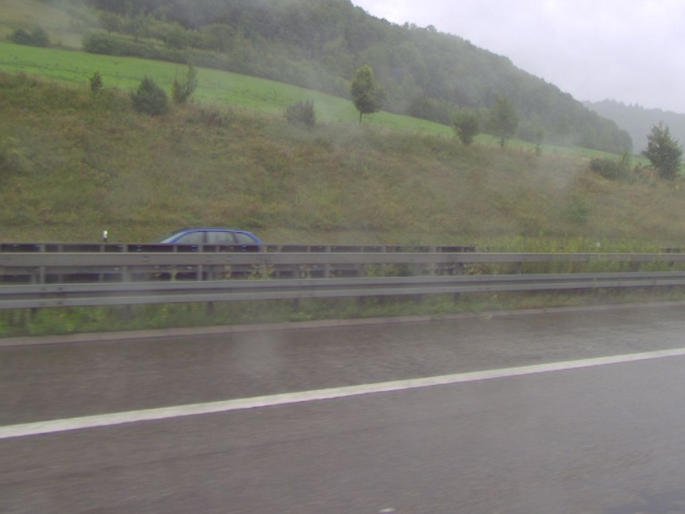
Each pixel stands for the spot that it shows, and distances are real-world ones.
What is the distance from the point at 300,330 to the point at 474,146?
169 feet

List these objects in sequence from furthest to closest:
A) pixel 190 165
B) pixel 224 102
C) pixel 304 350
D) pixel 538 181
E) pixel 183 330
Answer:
pixel 538 181 > pixel 224 102 > pixel 190 165 > pixel 304 350 > pixel 183 330

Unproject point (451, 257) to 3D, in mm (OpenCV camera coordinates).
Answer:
(2156, 12, 13954)

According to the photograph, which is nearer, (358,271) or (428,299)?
(358,271)

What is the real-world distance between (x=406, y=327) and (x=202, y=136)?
33991 millimetres

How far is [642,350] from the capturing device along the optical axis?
9433 mm

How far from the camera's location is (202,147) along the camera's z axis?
141ft

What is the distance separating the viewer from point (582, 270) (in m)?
15.4

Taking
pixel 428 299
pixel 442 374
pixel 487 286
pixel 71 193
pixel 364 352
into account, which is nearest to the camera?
pixel 442 374

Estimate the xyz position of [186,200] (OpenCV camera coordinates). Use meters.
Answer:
(-7.96, -2.74, 35.36)

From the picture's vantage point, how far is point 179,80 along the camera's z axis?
4901 cm

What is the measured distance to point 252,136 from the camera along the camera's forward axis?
46.7 meters

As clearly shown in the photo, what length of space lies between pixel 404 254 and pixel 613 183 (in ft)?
186

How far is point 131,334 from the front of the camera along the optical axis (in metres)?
10.2

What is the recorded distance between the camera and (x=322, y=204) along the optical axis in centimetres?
3983

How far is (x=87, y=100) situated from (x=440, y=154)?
2668 cm

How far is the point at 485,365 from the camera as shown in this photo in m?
8.01

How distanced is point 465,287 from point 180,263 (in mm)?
5641

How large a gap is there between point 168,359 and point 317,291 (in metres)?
2.73

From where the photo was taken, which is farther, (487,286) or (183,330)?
(487,286)

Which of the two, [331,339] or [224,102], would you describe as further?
[224,102]

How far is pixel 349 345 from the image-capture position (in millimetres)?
12260

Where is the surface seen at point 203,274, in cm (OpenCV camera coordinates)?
(-220, 26, 1100)
